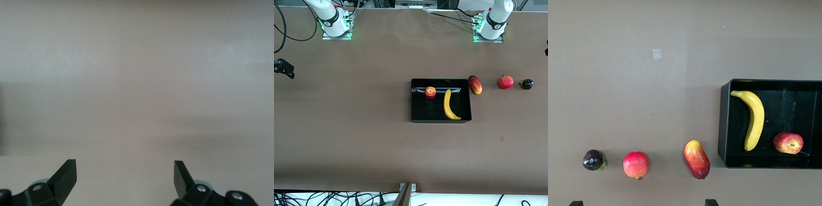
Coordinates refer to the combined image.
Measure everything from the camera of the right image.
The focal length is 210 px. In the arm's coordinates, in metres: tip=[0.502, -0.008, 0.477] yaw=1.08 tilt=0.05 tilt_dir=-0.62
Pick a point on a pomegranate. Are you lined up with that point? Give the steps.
Pomegranate: pixel (636, 164)
Going straight down, the gripper lands at: (656, 126)
Error right in the image ≈ -0.059 m
Error up in the image ≈ -0.103 m
Image right, in the arm's axes = (cos(yaw), sin(yaw)) = (cos(1.08), sin(1.08)) = (0.471, 0.882)
Image up, in the arm's axes = (-sin(yaw), cos(yaw)) = (-0.882, 0.471)
Move = error right · image right + error up · image up = -0.059 · (0.471, 0.882) + (-0.103) · (-0.882, 0.471) = (0.063, -0.101) m
Goal = tip + move = (0.502, -0.008) + (0.063, -0.101) = (0.565, -0.109) m
Distance to move = √(0.063² + (-0.101)²) = 0.119 m
Lined up (within 0.02 m)? 0.119 ≥ 0.02, so no
